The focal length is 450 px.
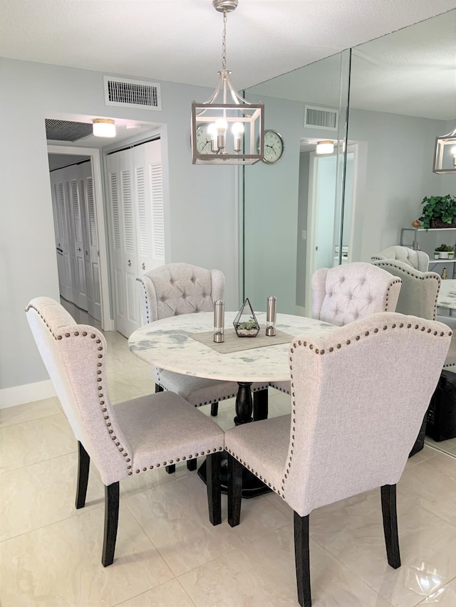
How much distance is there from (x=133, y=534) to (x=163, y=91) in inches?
124

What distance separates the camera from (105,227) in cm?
509

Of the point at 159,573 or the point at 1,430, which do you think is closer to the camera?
the point at 159,573

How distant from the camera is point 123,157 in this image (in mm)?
4543

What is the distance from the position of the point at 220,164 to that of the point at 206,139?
168cm

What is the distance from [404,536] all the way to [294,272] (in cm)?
227

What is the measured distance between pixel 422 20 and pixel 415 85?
32cm

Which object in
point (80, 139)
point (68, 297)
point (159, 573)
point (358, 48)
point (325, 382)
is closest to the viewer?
point (325, 382)

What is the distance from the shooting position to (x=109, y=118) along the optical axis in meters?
3.44

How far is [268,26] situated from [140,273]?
2.62 metres

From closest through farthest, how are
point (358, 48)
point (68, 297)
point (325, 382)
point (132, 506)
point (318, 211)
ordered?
1. point (325, 382)
2. point (132, 506)
3. point (358, 48)
4. point (318, 211)
5. point (68, 297)

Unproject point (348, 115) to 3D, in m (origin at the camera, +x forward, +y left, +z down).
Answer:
(3.06, -0.81, -1.27)

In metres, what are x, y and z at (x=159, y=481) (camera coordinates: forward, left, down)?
(2.41, 0.36, 0.95)

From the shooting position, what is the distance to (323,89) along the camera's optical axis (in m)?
3.21

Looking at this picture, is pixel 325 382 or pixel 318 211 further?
pixel 318 211

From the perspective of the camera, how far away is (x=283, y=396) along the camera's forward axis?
3551mm

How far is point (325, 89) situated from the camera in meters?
3.19

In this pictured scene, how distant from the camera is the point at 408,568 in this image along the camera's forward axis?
1.80m

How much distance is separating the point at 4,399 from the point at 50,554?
1732 mm

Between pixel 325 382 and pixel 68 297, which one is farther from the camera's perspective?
pixel 68 297

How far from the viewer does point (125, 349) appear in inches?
182

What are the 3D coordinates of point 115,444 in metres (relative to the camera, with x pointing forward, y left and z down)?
(1.69, 0.42, 0.52)

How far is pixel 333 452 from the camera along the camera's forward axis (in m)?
1.47
